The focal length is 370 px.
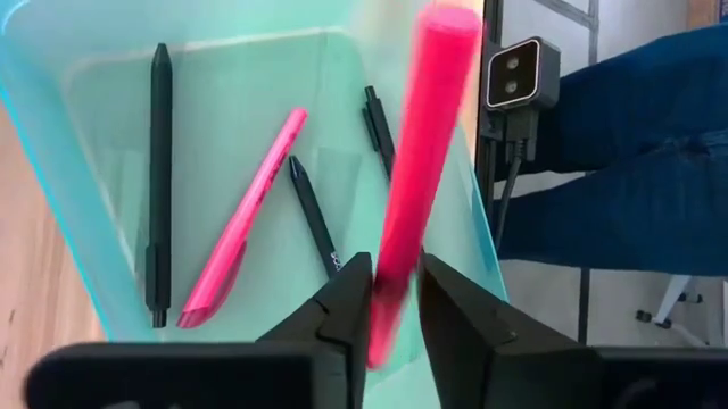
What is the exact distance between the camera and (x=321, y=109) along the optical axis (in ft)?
0.784

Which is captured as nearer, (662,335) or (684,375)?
(684,375)

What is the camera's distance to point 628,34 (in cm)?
205.7

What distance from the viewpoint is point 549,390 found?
44mm

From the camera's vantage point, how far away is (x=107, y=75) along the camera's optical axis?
185mm

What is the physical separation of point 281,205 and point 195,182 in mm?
50

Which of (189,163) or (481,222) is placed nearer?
(189,163)

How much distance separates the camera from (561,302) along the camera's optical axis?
5.659 feet

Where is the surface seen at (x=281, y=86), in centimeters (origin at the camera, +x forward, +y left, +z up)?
(22.7, 5.3, 7.5)

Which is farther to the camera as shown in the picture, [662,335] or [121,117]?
[662,335]

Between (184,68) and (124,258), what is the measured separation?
0.350 feet

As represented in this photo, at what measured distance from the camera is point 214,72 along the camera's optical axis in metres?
0.209

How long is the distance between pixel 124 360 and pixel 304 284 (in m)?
0.200

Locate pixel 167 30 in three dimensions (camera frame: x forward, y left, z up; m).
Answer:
(0.192, 0.105, 0.093)

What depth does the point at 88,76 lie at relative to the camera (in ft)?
0.596

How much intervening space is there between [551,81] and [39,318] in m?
0.337

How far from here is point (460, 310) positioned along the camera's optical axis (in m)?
0.071
